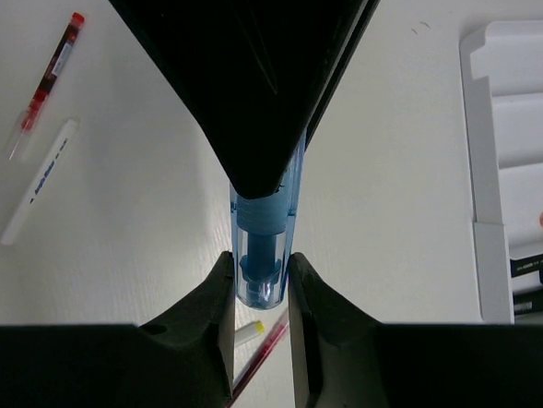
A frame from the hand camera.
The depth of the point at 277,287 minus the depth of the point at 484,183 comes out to -0.27 metres.
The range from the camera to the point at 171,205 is 0.35 metres.
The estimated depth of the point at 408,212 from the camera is 0.41 metres.
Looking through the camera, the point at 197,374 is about 0.06 metres away.
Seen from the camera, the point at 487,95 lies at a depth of 0.39 metres.
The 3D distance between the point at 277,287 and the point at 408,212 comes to 0.31 metres.
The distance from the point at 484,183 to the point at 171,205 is 0.35 metres.
